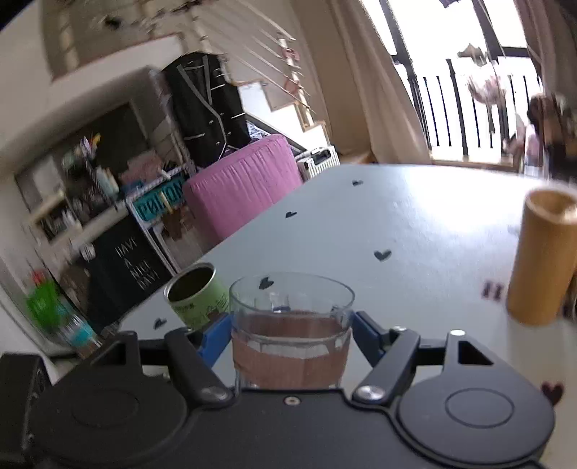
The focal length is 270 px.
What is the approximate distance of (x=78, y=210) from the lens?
1133 millimetres

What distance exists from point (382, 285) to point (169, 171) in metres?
1.365

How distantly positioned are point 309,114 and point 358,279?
1928 mm

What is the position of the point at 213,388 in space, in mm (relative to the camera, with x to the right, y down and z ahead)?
(-20, 34, 58)

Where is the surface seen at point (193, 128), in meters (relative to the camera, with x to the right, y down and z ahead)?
(-0.549, -0.654, 1.265)

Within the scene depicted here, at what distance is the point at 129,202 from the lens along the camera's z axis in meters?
1.199

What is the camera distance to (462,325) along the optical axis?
22.9 cm

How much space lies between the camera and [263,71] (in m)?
1.550

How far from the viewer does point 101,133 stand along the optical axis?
129.4 cm

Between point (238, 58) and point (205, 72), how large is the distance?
0.309 meters

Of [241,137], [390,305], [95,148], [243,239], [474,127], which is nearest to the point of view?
[390,305]

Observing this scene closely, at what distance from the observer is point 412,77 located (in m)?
1.954

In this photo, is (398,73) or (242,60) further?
(398,73)

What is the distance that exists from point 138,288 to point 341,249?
1.390m

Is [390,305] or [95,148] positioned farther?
[95,148]

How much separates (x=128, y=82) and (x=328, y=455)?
5.665 ft

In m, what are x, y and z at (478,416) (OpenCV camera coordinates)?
(0.041, 0.037, 0.040)

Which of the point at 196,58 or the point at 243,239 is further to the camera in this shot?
the point at 196,58

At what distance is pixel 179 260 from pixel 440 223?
1.374m

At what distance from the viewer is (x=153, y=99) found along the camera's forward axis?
3.925ft

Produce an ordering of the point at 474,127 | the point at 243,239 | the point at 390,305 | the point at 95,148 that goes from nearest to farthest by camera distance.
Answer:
the point at 390,305, the point at 243,239, the point at 95,148, the point at 474,127

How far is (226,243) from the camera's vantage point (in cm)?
55.1

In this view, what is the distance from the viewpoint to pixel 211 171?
51.92 inches
